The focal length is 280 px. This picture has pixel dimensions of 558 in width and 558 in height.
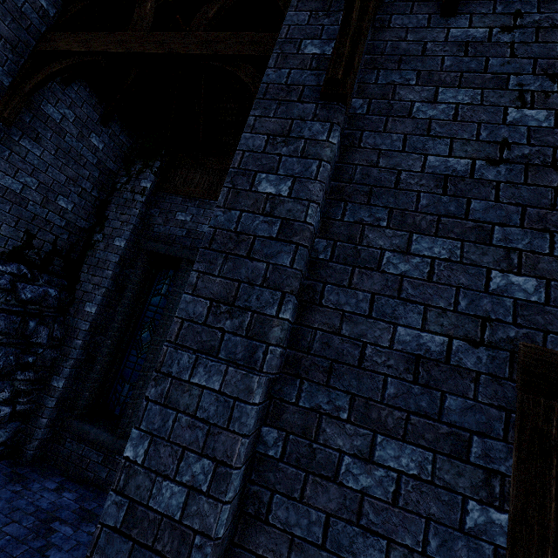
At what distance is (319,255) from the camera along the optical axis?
2.31 m

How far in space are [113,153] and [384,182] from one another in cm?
670

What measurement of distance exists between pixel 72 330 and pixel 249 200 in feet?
17.9

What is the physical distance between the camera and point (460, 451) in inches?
69.7

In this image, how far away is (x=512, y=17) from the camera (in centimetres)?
265

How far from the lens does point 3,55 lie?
4.16m

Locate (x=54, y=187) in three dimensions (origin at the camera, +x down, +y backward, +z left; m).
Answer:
(-1.79, -5.50, 4.42)

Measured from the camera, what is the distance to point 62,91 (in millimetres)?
5262

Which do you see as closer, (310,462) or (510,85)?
(310,462)

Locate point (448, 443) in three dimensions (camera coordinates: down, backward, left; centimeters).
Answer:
(106, -179, -109)

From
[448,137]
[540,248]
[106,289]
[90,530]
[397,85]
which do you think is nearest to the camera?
[540,248]

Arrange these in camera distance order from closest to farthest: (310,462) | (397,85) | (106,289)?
(310,462) < (397,85) < (106,289)

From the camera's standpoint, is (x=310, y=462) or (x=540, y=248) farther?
(x=540, y=248)

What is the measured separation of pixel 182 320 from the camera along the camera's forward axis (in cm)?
204

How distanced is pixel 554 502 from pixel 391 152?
2432 millimetres

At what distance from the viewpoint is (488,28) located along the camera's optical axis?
2.66m

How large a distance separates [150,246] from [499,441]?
6267mm

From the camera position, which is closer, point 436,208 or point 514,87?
point 436,208

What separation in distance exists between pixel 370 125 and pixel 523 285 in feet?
5.97

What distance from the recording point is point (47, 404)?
17.3 ft

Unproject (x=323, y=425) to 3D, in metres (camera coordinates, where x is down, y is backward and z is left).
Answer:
(1.02, -1.95, -0.31)

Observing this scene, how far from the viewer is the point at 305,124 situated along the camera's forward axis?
2.36 meters

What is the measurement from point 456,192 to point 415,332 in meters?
1.20
